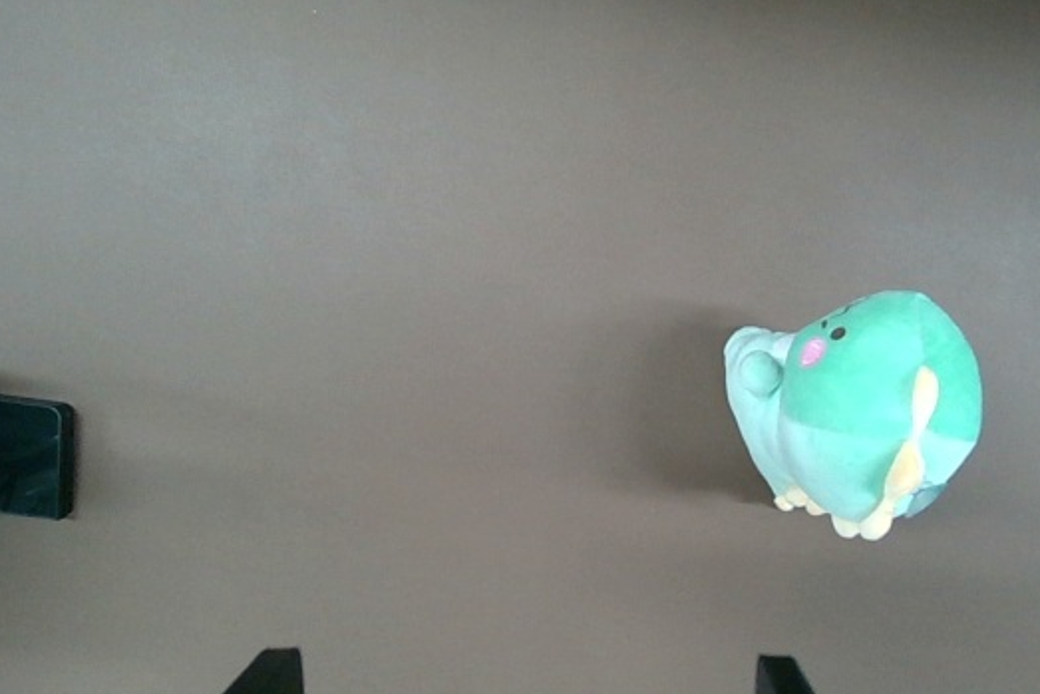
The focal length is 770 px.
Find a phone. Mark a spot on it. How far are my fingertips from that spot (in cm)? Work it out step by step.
Where the fingertips would meet: at (536, 673), depth ≈ 16.4 cm
Phone: at (16, 456), depth ≈ 54.2 cm
Forward = object depth − fingertip depth = 54.2 − 16.4 = 37.8 cm
Right of the fingertips ≈ -39.6 cm
Down from the fingertips ≈ -1.5 cm
Distance = √(forward² + right² + down²) = √(37.8² + (-39.6)² + (-1.5)²) = 54.8 cm
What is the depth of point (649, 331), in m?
0.55
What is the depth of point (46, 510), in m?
0.55
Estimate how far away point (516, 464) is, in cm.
56.5
